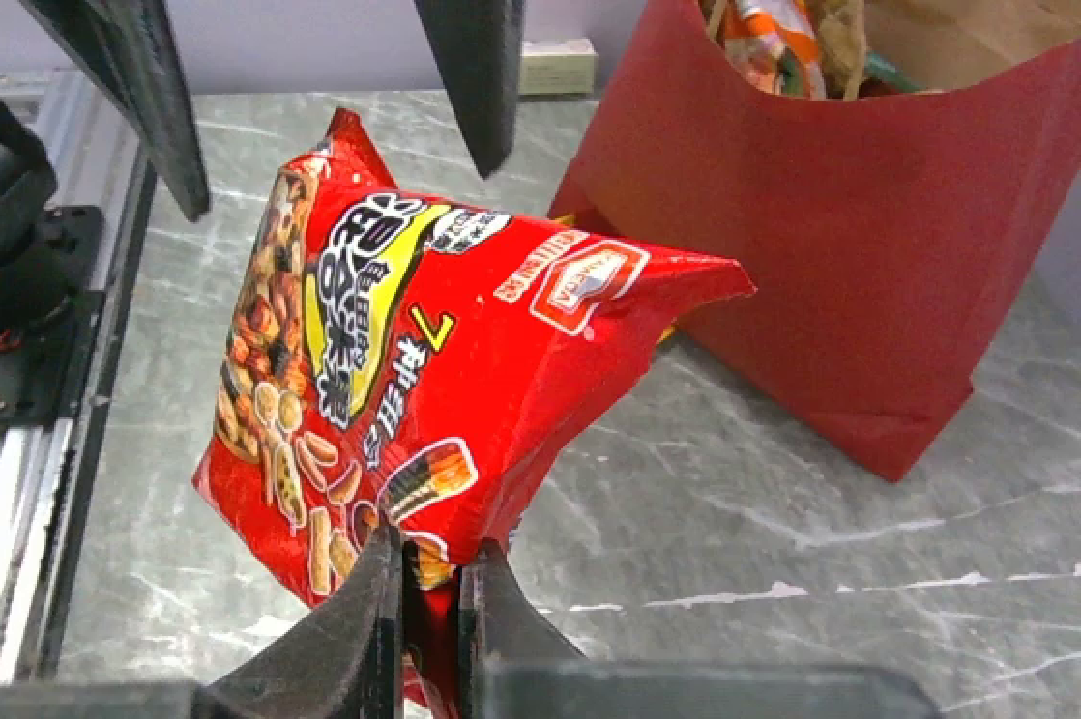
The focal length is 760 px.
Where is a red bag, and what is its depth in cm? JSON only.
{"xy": [884, 221], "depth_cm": 35.3}
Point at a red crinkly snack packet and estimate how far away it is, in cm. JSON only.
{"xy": [426, 343], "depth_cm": 13.2}
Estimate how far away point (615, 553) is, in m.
0.462
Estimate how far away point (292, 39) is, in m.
0.683
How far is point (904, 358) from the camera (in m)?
0.421
